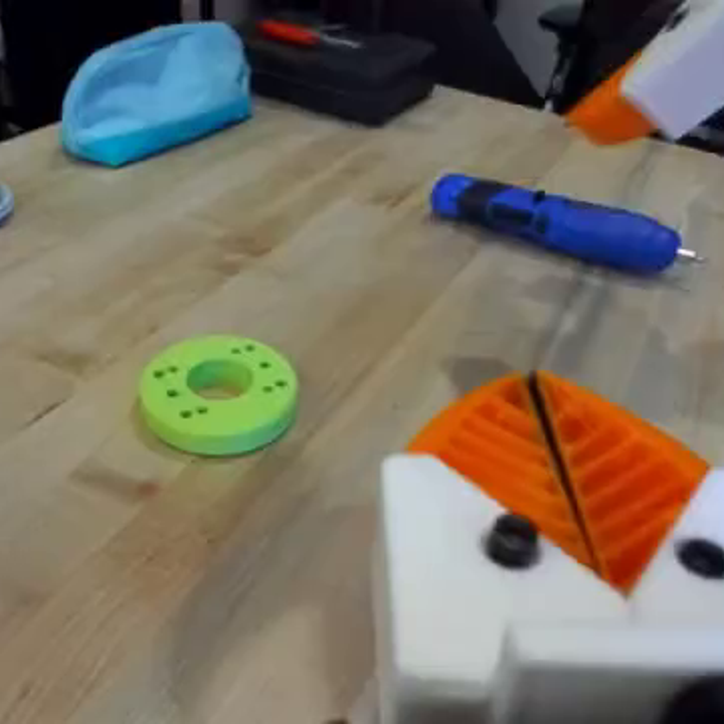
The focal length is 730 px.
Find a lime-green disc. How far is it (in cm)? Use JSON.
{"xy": [220, 381], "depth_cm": 43.4}
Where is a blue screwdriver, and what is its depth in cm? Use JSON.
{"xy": [614, 238], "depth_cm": 56.9}
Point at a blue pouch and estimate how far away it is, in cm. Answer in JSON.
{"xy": [157, 91], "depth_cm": 68.8}
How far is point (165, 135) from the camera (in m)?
0.694
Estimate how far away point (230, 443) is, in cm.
38.7
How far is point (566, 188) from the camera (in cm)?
72.6
